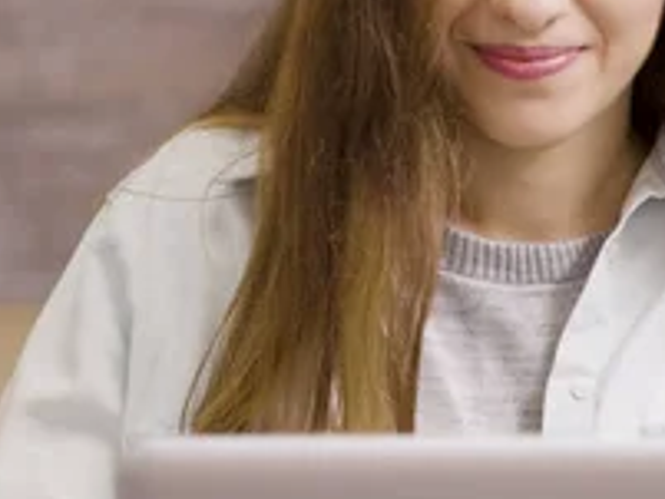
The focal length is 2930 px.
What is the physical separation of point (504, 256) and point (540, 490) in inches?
24.0

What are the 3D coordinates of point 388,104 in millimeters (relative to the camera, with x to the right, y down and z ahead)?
(33, -86, 1733)

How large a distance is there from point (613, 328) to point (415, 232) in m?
0.14

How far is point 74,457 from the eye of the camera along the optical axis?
5.50 feet

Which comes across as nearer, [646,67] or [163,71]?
[646,67]

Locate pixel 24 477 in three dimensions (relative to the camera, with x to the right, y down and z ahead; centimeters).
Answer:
(-17, 13, 166)

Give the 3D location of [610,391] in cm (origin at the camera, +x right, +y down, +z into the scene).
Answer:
(17, 8, 175)

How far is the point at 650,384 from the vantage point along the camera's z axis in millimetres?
1749

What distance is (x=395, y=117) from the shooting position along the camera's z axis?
173cm

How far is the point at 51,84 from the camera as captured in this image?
4.16 metres

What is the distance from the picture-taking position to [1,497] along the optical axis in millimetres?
1650

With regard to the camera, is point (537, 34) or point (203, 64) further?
point (203, 64)

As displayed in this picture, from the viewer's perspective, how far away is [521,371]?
1.79m

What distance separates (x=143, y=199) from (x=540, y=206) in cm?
25

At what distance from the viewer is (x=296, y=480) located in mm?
1198

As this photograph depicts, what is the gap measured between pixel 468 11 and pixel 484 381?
0.76 ft

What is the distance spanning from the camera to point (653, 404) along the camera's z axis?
68.7 inches

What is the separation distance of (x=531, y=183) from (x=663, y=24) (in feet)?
0.45

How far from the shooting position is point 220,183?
177 centimetres

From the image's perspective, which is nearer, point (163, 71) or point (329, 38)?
point (329, 38)

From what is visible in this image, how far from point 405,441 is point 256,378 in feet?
1.58
